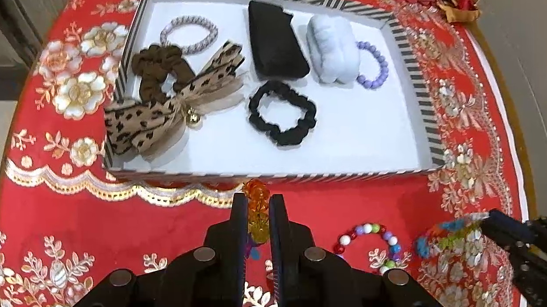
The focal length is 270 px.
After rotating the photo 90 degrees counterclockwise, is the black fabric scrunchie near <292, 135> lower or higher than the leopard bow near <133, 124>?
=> higher
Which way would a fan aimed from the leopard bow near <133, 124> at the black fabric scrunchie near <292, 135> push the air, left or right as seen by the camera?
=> right
